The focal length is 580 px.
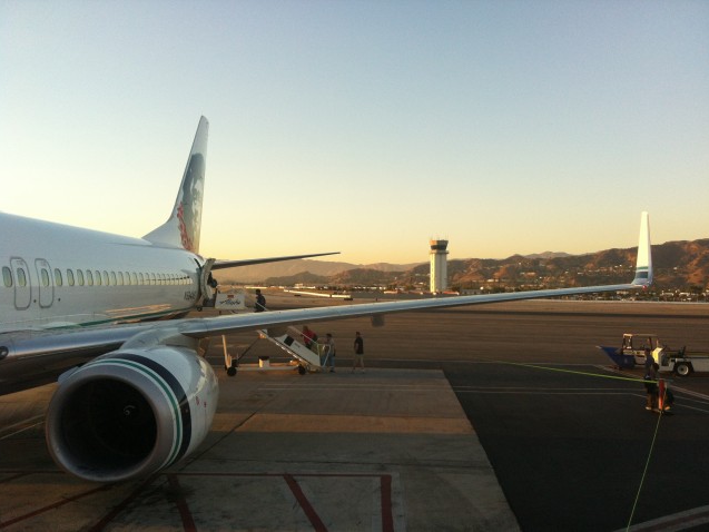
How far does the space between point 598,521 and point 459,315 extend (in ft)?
156

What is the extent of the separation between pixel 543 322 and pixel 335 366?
28754mm

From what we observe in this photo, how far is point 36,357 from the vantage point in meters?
7.58

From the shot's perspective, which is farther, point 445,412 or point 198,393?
point 445,412

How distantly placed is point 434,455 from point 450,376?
30.1ft

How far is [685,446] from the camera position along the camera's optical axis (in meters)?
10.8

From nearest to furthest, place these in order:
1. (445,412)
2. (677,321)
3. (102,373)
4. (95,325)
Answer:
(102,373) → (95,325) → (445,412) → (677,321)

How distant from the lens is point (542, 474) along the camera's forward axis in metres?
9.07

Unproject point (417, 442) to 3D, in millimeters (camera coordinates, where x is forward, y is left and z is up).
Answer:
(10826, -1185, -3295)

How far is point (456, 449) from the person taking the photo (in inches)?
410

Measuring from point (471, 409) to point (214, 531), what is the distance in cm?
837

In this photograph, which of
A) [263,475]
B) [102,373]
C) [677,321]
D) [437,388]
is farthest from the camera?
[677,321]

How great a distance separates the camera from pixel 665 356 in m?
20.1

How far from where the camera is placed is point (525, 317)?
50890mm

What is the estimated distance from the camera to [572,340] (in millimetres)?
32205

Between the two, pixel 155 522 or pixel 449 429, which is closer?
pixel 155 522

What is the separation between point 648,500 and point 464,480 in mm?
2499

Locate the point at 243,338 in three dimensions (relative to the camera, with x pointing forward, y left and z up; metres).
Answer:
(30.47, 5.84, -3.84)

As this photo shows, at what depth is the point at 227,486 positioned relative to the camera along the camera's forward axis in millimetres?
8376

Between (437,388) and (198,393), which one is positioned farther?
(437,388)

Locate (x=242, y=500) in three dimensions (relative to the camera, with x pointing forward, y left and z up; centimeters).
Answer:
(786, 152, -317)

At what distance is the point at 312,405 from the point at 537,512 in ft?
24.6

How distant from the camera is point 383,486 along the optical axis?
840 centimetres
